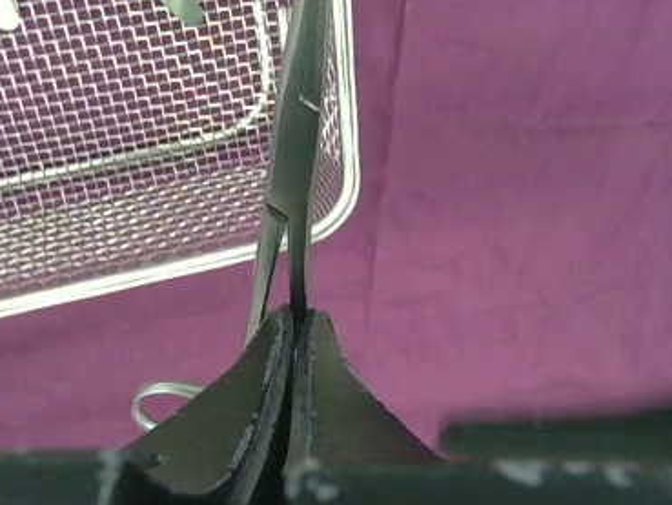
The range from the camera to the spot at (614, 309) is 488 mm.
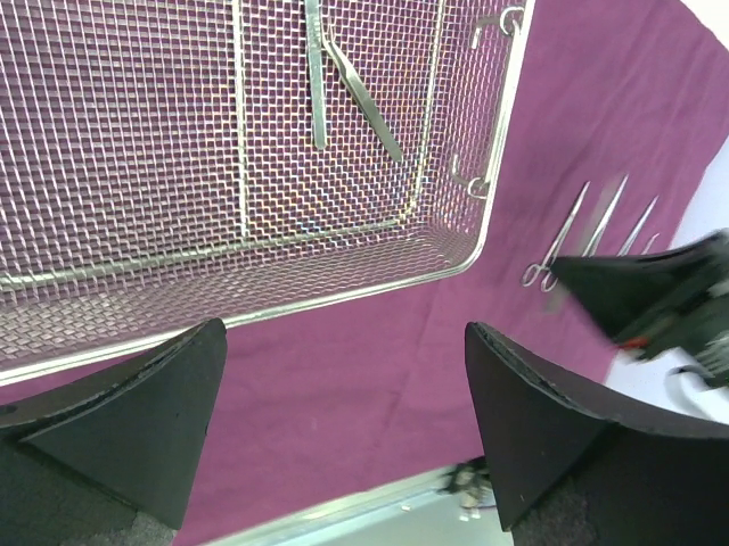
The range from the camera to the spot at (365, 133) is 327 mm.
